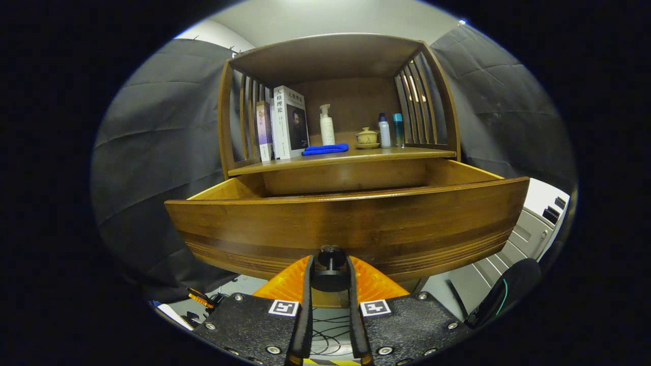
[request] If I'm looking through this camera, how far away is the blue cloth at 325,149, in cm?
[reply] Roughly 49 centimetres.
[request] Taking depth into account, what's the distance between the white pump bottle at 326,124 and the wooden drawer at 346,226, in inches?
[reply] Straight line: 18 inches.
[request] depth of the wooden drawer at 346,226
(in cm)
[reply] It's 14 centimetres away.
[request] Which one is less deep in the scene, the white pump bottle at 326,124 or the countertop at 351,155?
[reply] That would be the countertop.
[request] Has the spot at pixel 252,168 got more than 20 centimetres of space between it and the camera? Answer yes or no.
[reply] Yes
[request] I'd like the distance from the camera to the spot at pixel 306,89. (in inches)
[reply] It's 21 inches away.
